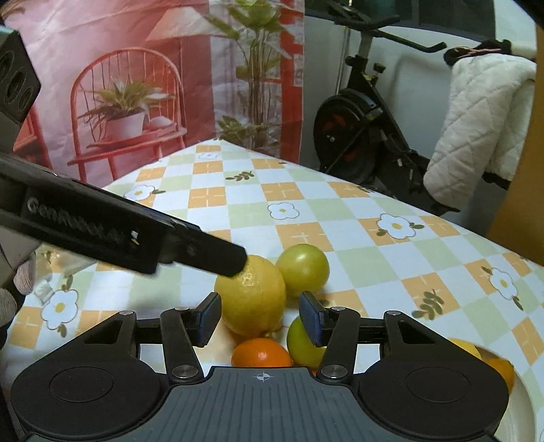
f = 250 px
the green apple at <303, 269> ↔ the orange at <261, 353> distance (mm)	77
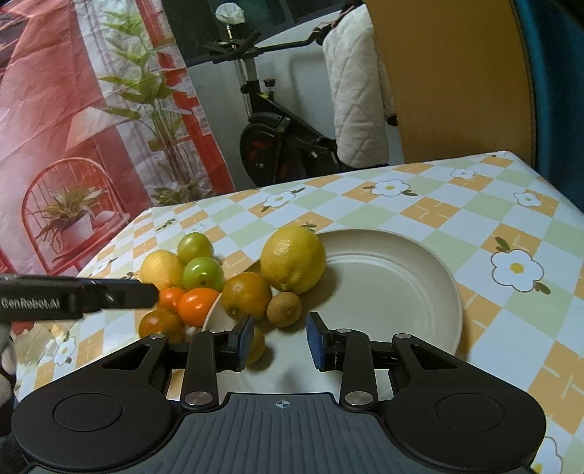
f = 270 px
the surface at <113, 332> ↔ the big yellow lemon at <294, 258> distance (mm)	254
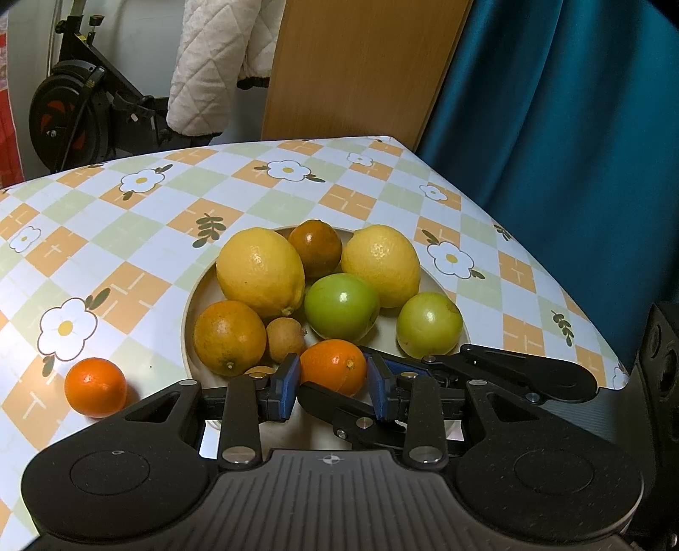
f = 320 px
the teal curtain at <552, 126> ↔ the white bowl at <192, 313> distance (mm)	537
